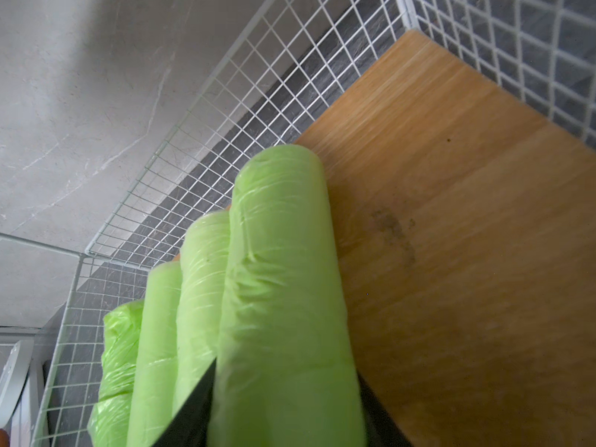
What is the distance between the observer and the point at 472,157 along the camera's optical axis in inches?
4.24

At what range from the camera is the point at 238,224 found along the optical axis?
102mm

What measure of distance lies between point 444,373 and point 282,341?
0.064m

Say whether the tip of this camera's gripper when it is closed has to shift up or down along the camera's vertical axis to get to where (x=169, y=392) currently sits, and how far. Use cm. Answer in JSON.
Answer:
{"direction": "down", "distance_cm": 3.0}

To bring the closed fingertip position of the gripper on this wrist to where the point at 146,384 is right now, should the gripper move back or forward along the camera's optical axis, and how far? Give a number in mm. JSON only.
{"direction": "forward", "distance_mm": 33}

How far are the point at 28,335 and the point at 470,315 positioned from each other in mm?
999

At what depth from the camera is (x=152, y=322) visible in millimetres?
144

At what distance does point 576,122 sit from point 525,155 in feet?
0.048

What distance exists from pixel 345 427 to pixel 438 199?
0.089 meters

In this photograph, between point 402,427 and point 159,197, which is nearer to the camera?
point 402,427

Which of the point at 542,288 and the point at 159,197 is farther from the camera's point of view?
the point at 159,197

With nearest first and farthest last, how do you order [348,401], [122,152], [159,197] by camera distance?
[348,401]
[122,152]
[159,197]

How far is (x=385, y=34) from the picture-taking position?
0.170 m

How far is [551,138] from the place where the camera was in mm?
94

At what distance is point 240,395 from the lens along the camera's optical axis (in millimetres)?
67

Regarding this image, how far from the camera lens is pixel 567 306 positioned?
0.081 meters

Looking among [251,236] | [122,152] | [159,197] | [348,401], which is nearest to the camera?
[348,401]

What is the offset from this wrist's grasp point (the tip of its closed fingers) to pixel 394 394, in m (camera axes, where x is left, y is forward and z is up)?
(-0.043, 0.006, -0.012)

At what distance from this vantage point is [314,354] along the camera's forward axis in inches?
2.84

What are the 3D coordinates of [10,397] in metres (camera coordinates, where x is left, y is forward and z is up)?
(0.475, 0.384, -0.269)

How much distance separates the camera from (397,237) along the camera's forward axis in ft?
0.384

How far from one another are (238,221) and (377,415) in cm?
7.5

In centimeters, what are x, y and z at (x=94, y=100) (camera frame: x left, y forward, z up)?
(21.2, 24.7, 12.0)

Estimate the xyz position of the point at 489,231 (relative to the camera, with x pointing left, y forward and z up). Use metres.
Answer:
(-0.071, 0.097, -0.003)

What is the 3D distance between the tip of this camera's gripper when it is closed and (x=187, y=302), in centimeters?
5.8

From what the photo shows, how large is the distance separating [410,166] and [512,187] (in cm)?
3.8
